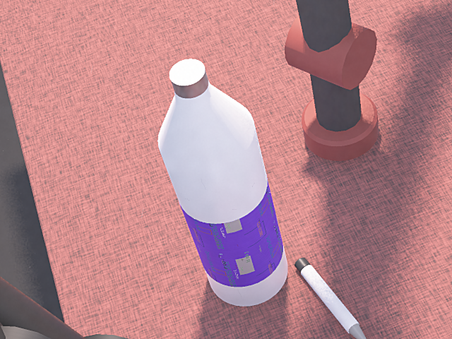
From where the camera sits, does the bottle at (222, 188) lie nearer than the marker at (329, 298)? Return a boolean.
True

Estimate how far from the lens the point at (170, 193) is. Use centimeters.
105.4cm.

Estimate how far the marker at (329, 298) lies from the bottle at (222, 188) in the physical scene. Use centimeters.
20.6cm.

Taking 200cm as the threshold, is the point at (184, 272) beyond it from the camera? Return a boolean.
False

